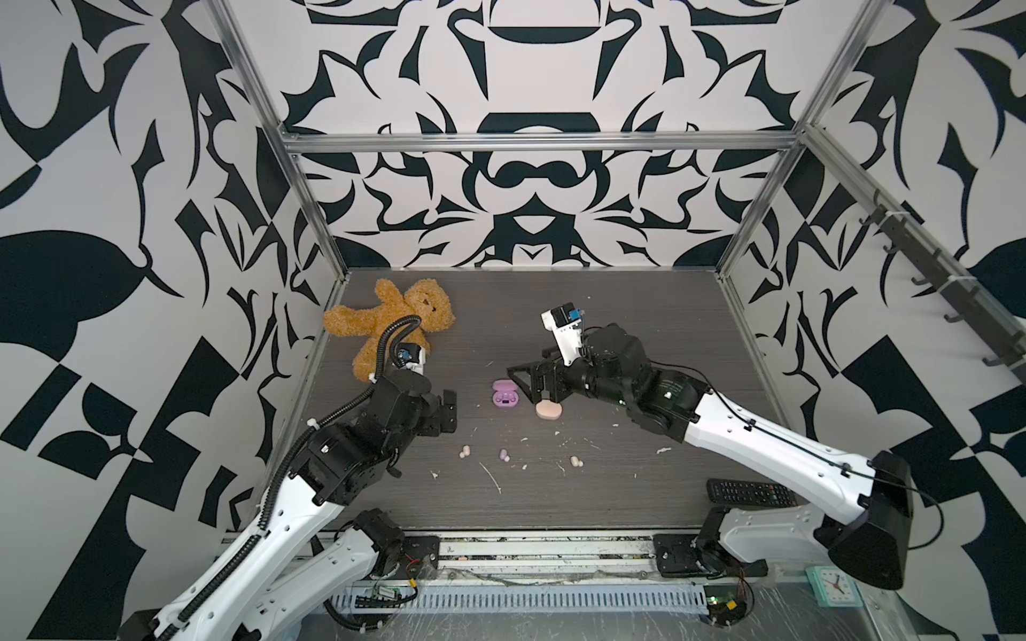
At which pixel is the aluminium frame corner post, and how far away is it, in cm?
(752, 223), 112.8 cm
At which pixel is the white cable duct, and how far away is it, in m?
(431, 596), 0.717 m
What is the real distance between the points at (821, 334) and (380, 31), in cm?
111.9
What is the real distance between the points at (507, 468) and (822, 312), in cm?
76.7
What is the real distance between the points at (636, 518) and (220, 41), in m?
1.23
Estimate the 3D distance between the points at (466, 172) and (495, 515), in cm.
80.5
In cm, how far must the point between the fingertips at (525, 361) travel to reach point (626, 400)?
21.6
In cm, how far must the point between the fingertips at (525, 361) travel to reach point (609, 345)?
21.7
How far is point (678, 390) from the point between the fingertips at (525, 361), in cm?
27.0
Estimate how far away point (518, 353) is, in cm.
105.1
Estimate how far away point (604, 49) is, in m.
0.82
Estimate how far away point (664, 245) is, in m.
1.23
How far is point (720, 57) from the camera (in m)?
0.83
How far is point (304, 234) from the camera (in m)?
1.08
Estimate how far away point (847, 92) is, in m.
0.83
